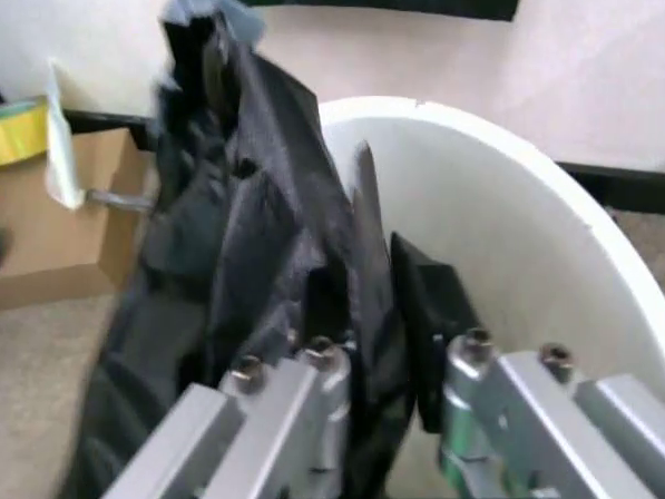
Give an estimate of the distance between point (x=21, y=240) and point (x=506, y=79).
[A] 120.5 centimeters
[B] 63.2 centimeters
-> B
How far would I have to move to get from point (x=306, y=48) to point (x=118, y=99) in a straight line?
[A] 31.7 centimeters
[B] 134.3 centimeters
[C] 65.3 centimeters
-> A
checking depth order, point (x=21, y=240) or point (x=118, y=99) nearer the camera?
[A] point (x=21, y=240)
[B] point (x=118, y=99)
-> A
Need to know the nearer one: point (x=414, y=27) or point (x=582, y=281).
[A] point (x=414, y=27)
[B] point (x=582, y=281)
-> B
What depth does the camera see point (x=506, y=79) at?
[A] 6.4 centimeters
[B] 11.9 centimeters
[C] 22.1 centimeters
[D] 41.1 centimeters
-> D
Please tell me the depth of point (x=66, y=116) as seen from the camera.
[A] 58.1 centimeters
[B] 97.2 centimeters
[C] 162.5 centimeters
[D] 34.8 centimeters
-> A
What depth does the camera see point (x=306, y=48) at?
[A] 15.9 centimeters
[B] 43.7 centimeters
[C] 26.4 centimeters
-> B
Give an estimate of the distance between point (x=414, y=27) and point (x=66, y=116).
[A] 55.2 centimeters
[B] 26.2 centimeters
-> A
